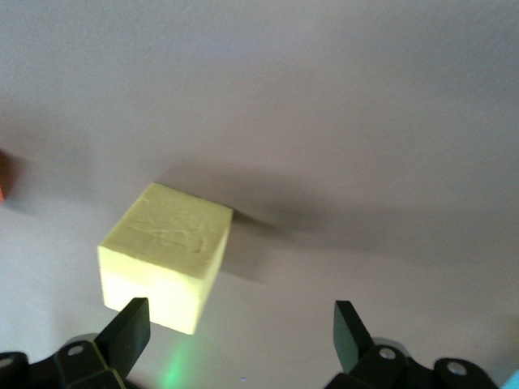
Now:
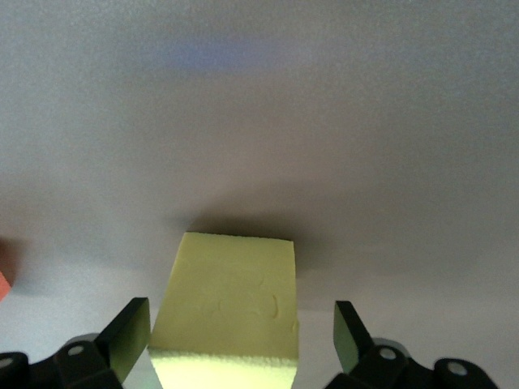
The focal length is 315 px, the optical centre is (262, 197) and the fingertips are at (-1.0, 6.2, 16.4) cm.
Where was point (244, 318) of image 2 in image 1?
[175, 247]
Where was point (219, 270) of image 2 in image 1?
[168, 213]
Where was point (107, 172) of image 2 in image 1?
[105, 119]
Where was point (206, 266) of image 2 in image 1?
[160, 207]
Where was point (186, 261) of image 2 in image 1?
[147, 201]
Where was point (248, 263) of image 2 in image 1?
[192, 214]
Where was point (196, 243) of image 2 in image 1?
[158, 191]
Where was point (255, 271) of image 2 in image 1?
[195, 220]
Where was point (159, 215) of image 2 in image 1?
[136, 164]
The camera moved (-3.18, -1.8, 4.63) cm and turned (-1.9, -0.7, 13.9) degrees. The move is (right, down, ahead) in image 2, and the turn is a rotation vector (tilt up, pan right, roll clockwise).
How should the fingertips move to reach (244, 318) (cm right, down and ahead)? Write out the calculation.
In image 1: (175, 247)
Lens distortion: small
Without the rotation = (175, 247) rotated by (1.9, 0.7, -13.9) degrees = (193, 255)
Shift in y = 255 − 318 = -63 px
Pixels from centre = 255 − 197 = 58 px
Depth = (focal length × move down − pixels from centre × move ahead) / shift = (315 × (-1.8) − 58 × 4.63) / (-63) = (-567 − 268.54) / (-63) = -835.54 / (-63) = 13.3 cm
Right of the camera = (x − centre x) × depth / focal length = (244 − 262) × 13.3 / 315 = -0.8 cm
Down from the camera = (y − centre y) × depth / focal length = (318 − 197) × 13.3 / 315 = 5.1 cm
From the fingertips = (right, down, depth) − fingertips = (-0.8, 5.1, 13.3) − (-1.0, 6.2, 16.4) = (0.2, -1.1, -3.1) cm
Between the fingers? maybe
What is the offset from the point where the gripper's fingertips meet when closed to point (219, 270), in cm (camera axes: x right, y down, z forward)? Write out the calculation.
In image 1: (168, 213)
Lens distortion: small
Without the rotation = (168, 213) rotated by (1.9, 0.7, -13.9) degrees = (178, 224)
Shift in y = 224 − 270 = -46 px
Pixels from centre = 224 − 197 = 27 px
Depth = (focal length × move down − pixels from centre × move ahead) / shift = (315 × (-1.8) − 27 × 4.63) / (-46) = (-567 − 125.01) / (-46) = -692.01 / (-46) = 15.0 cm
Right of the camera = (x − centre x) × depth / focal length = (219 − 262) × 15.0 / 315 = -2.0 cm
Down from the camera = (y − centre y) × depth / focal length = (270 − 197) × 15.0 / 315 = 3.5 cm
From the fingertips = (right, down, depth) − fingertips = (-2.0, 3.5, 15.0) − (-1.0, 6.2, 16.4) = (-1.0, -2.7, -1.4) cm
Between the fingers? no
